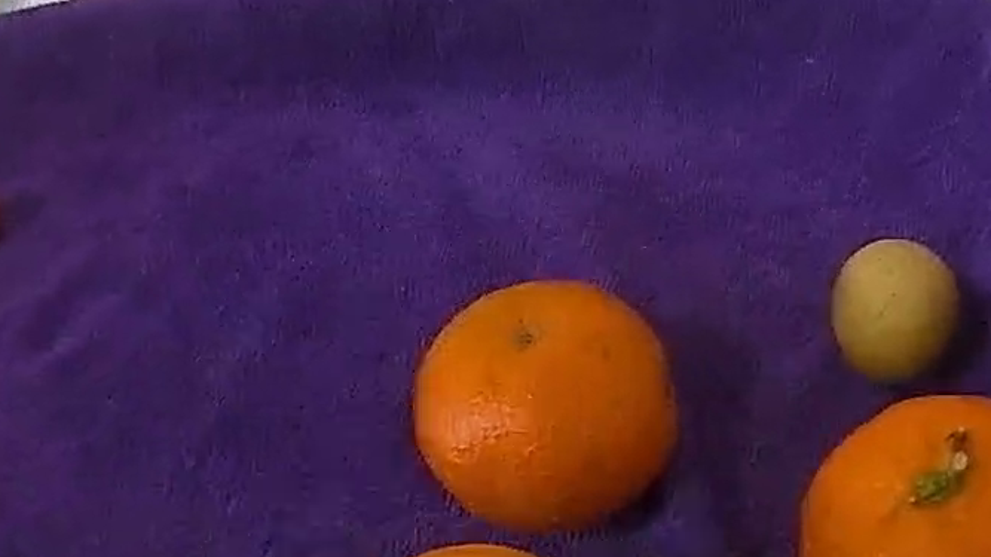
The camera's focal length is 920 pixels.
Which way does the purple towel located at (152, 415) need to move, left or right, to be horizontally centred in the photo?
right

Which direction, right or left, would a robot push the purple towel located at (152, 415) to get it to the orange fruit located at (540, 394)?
right

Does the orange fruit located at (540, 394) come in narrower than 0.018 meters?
no

